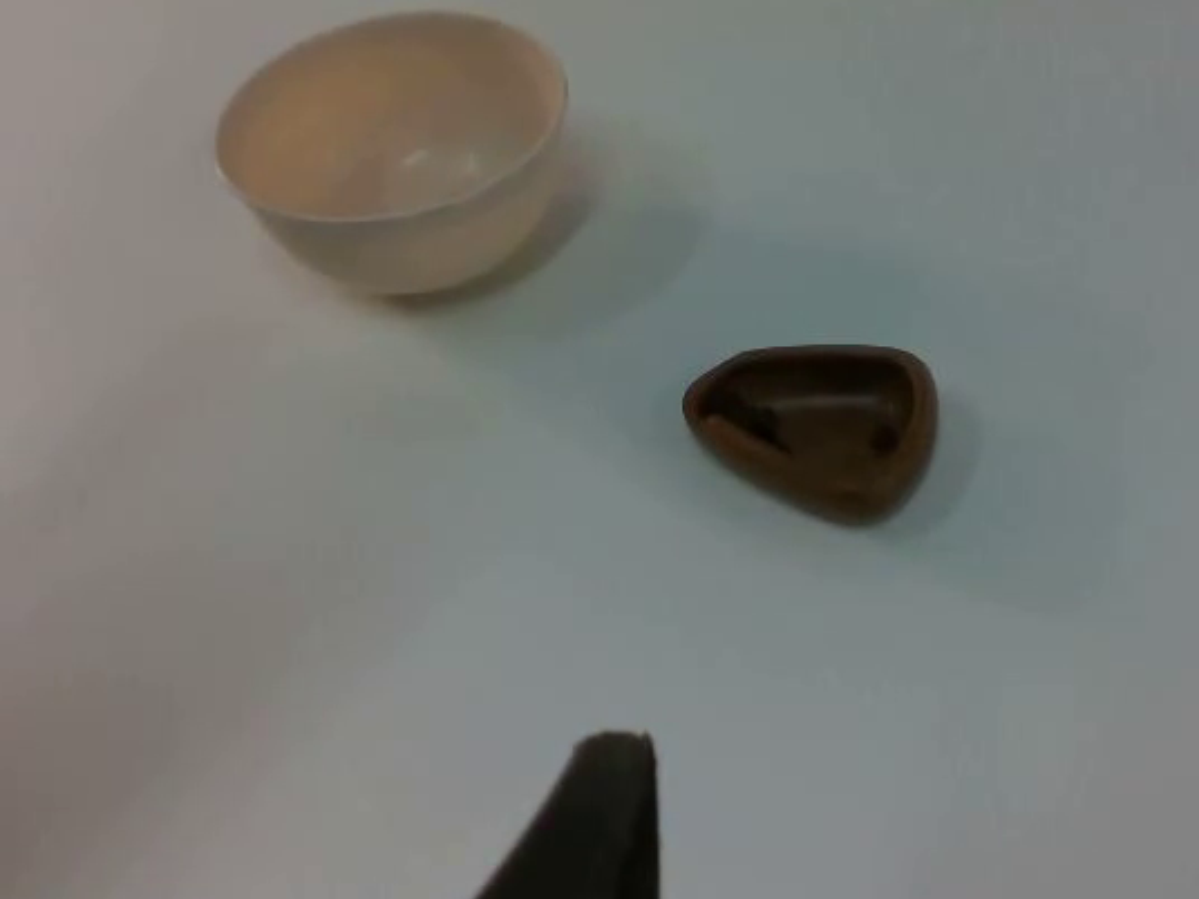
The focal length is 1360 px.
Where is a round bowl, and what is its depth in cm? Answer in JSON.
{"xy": [390, 148], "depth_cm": 63.0}
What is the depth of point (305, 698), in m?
0.46
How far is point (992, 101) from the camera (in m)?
0.65
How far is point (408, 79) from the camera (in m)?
0.62
